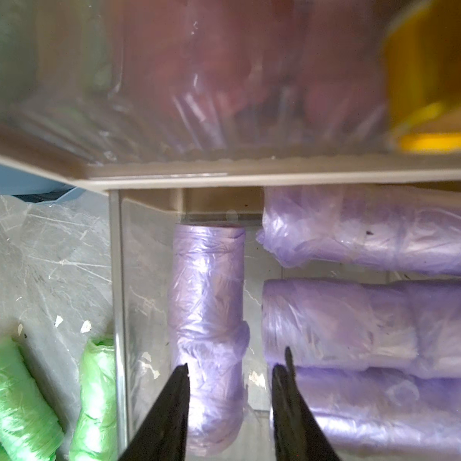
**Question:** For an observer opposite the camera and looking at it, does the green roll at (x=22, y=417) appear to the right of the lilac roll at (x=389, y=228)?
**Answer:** yes

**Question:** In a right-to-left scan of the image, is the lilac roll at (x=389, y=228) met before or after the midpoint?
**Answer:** before

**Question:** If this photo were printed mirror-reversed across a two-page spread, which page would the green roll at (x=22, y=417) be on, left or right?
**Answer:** right

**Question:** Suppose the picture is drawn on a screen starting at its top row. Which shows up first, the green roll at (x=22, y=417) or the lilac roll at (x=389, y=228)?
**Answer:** the lilac roll

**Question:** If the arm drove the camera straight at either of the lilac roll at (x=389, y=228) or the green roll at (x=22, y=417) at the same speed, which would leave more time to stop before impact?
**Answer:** the green roll

